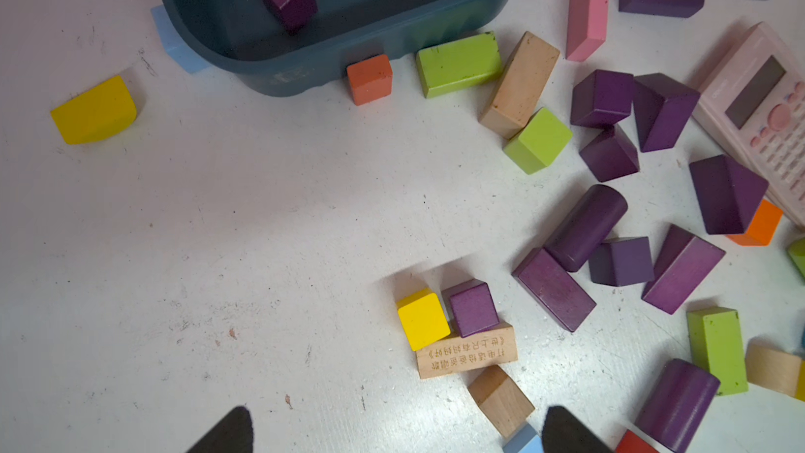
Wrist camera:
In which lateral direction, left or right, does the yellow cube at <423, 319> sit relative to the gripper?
Right
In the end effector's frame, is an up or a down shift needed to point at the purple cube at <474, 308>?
Down
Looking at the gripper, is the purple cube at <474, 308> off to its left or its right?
Right
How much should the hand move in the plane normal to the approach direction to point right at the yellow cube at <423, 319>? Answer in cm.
Right by 1.8 cm and down by 5.8 cm
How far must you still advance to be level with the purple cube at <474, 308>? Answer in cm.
~12.1 cm
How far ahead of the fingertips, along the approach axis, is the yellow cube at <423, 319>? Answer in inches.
~4.5 in
